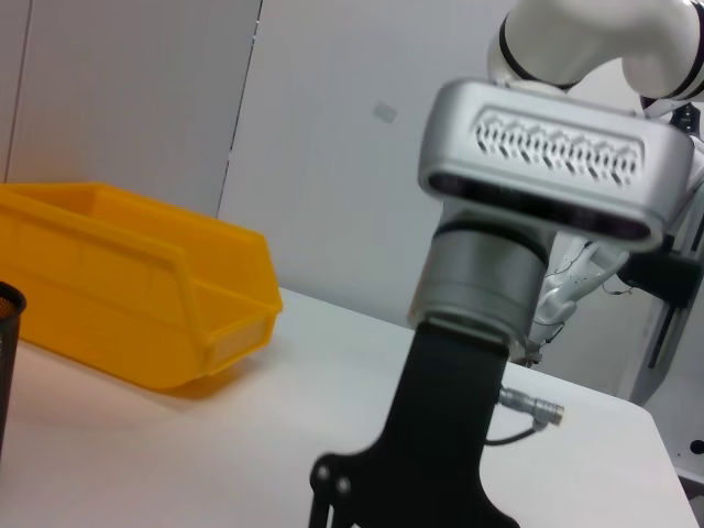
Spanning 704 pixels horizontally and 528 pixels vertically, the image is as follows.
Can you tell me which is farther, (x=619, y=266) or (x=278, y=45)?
(x=619, y=266)

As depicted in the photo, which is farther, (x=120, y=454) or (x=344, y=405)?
(x=344, y=405)

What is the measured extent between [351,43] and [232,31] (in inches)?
5.95

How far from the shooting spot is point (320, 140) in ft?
2.950

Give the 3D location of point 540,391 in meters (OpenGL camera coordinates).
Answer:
(0.219, -0.139, -0.754)

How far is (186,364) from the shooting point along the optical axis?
500 mm

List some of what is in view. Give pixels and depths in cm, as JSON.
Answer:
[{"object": "yellow bin", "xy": [121, 297], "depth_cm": 50.8}]

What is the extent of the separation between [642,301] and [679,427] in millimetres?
389

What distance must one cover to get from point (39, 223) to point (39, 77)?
12.9cm

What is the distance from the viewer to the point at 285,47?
2.930 ft

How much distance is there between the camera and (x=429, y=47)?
2.776ft

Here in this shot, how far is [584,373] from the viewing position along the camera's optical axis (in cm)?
246.9

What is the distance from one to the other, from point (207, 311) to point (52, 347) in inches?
5.27

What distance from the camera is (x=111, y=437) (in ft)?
1.465

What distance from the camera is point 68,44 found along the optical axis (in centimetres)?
57.7

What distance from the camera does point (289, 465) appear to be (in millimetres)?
467

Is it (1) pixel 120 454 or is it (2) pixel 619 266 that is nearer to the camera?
(1) pixel 120 454

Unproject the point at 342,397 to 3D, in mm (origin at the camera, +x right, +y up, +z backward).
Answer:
(-2, -118, -604)
